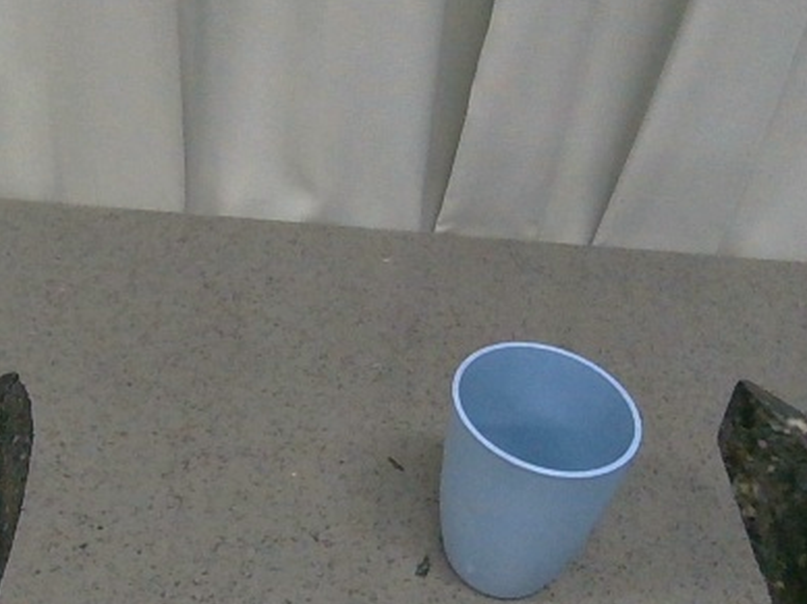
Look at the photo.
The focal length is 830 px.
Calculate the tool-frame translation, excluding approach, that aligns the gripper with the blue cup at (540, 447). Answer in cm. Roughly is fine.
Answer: Right: 11 centimeters and down: 22 centimeters
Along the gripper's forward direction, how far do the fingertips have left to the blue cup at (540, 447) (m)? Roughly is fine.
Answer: 0.22 meters
